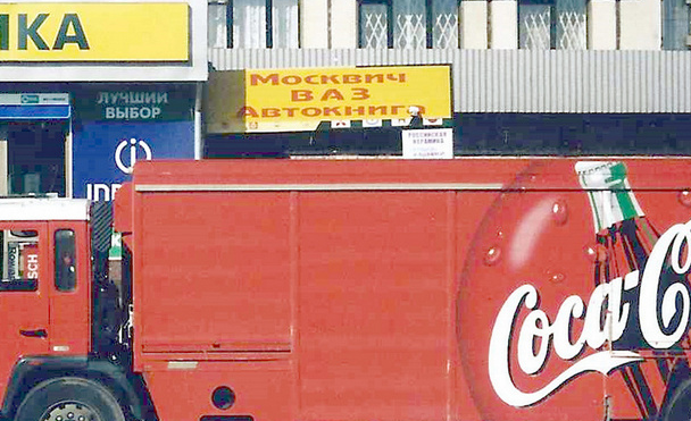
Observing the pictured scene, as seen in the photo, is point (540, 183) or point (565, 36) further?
point (565, 36)

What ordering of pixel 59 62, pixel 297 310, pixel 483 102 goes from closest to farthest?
pixel 297 310
pixel 59 62
pixel 483 102

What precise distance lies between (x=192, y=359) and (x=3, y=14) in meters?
11.3

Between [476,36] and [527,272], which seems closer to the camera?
[527,272]

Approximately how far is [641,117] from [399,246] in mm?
16731

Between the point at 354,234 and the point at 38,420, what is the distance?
3.39m

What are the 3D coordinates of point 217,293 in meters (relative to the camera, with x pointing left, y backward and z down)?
(1.17, -13.19, 0.76)

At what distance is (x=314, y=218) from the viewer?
13.2 meters

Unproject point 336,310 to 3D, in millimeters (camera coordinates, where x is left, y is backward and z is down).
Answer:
(78, -13185, 920)

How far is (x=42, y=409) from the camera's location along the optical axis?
1330 cm

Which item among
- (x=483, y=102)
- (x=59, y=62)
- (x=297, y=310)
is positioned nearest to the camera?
(x=297, y=310)

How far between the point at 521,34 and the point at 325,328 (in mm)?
18705

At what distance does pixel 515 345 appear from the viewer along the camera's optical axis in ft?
43.4

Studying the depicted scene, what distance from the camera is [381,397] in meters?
13.2

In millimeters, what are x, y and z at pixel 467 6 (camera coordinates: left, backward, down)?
(-2612, -30646, -4371)

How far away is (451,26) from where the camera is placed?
30649 mm

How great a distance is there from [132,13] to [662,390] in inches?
489

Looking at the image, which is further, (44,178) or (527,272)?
(44,178)

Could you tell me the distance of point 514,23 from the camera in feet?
101

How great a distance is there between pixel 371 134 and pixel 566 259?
13.6 metres

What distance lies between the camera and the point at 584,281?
13284 mm

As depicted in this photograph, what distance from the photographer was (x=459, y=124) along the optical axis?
28788 millimetres

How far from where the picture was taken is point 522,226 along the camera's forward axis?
13291 millimetres
